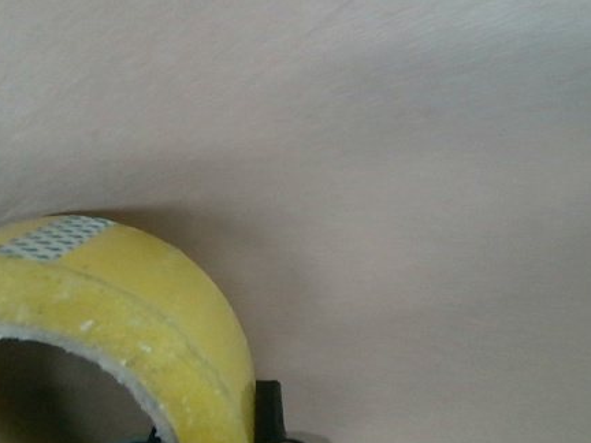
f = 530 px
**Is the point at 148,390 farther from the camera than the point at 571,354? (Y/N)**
N

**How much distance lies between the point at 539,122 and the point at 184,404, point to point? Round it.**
12 cm

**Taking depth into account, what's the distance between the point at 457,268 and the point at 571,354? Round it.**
5 cm

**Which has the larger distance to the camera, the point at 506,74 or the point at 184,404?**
the point at 506,74

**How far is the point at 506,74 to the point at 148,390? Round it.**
12 cm

